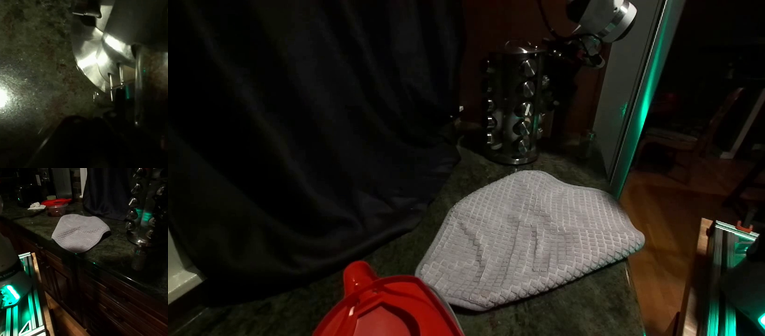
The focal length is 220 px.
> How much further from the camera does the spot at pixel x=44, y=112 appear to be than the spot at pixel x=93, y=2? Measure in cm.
about 6.6 cm
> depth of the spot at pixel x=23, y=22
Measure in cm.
about 32.4 cm
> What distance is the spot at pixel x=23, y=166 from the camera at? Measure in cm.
about 30.4 cm
